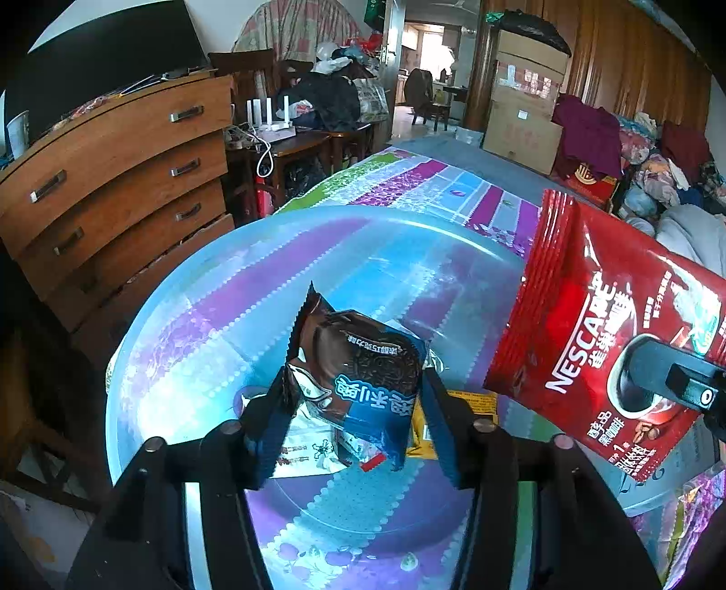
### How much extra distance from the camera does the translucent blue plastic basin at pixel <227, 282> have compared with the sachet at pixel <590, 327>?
247 mm.

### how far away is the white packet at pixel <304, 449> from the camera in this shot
194 mm.

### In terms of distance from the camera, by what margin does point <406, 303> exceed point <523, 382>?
240 mm.

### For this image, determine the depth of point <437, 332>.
321 mm.

